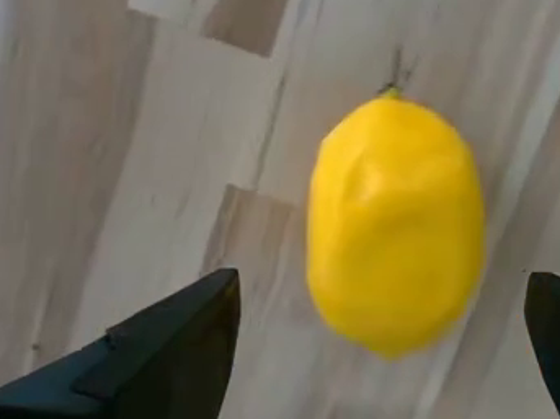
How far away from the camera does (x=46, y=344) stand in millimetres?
180

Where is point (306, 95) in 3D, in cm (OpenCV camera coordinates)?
(0.8, -3.4, 16.0)

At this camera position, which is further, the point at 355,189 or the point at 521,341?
the point at 521,341

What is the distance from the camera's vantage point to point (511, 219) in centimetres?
16.1

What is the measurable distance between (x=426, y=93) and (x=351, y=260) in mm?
64

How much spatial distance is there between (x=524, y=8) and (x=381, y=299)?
0.098 metres

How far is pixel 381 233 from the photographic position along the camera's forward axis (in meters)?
0.121

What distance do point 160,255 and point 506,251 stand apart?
4.33 inches

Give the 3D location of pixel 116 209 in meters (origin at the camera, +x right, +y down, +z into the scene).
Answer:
(-0.049, 0.000, 0.170)

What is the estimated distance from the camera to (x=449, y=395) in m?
0.172

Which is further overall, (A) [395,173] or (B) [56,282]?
(B) [56,282]

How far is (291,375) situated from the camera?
6.90 inches

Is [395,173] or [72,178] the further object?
[72,178]

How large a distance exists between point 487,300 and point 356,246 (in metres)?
0.069

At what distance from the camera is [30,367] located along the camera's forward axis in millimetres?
181

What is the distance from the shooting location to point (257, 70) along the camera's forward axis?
0.524ft

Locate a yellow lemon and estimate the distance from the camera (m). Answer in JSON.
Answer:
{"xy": [395, 225], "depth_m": 0.121}

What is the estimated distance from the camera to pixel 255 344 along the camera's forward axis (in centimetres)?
17.4
